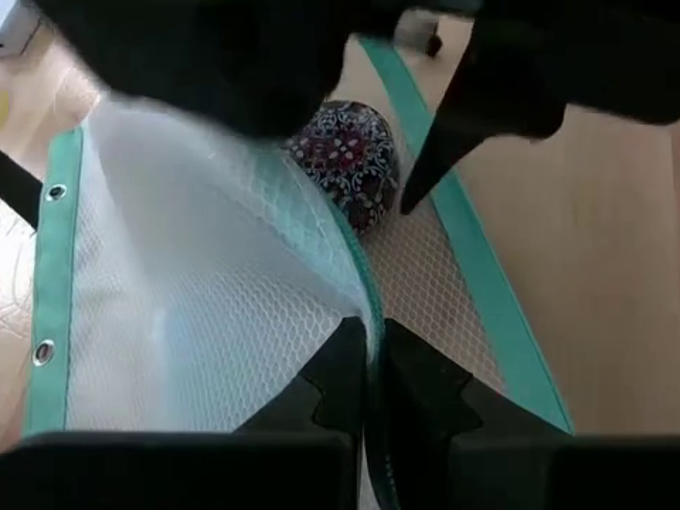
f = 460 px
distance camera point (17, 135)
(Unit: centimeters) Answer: It's roughly 34.8 cm from the lens.
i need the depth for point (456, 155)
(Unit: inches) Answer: 6.1 in from the camera.
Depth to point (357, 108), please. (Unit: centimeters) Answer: It's about 20.9 cm away.
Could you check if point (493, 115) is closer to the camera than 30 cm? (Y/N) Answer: Y.
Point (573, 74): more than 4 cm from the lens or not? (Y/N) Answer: Y.
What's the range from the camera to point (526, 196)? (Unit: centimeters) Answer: Approximately 22.0 cm.
